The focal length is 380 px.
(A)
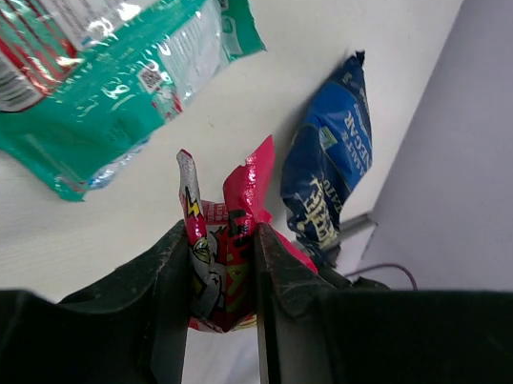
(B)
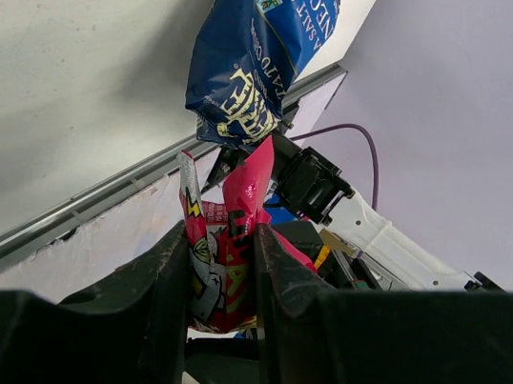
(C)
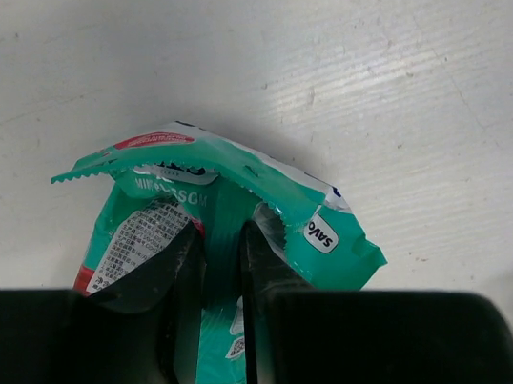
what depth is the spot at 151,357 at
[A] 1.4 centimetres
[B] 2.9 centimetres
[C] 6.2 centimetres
C
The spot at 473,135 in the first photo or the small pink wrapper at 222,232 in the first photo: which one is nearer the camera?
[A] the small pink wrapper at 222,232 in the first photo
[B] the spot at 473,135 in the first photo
A
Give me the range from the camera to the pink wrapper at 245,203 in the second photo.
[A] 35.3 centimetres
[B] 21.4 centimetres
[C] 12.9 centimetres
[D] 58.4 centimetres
C
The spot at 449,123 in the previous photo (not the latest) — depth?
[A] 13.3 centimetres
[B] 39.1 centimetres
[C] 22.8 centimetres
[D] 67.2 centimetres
D
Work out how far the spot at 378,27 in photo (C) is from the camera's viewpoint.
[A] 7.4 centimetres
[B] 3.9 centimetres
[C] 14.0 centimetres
C
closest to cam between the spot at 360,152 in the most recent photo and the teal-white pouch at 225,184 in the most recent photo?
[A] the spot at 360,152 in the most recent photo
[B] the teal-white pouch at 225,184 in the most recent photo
B
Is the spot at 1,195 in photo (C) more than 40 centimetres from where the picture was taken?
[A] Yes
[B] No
B
